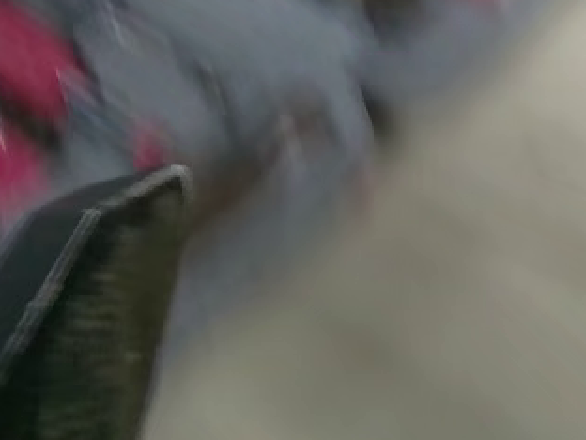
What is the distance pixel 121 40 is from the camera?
24.2 cm

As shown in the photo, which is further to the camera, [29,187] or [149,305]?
[29,187]

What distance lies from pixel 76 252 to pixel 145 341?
0.061 ft

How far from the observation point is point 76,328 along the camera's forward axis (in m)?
0.069

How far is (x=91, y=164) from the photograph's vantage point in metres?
0.213

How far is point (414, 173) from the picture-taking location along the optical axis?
0.212 m

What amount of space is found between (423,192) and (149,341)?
134mm

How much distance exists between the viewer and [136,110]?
222 mm

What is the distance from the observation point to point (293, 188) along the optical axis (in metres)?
0.205

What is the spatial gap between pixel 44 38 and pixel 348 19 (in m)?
0.103

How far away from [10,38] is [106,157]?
0.230ft

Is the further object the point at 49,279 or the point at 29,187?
the point at 29,187

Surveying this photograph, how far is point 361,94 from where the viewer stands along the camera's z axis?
21.5 centimetres

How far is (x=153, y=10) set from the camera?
0.244 metres

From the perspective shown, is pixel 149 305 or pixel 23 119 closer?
pixel 149 305

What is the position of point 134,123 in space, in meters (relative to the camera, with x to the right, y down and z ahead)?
(-0.046, -0.029, 0.219)

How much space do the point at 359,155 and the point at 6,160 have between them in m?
0.101

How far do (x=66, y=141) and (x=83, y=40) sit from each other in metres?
0.044

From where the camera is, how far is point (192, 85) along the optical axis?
0.727 feet

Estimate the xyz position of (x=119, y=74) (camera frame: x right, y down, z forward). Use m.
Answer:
(-0.054, -0.046, 0.233)

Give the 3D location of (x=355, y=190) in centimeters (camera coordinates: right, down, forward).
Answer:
(1.8, -0.9, 21.5)
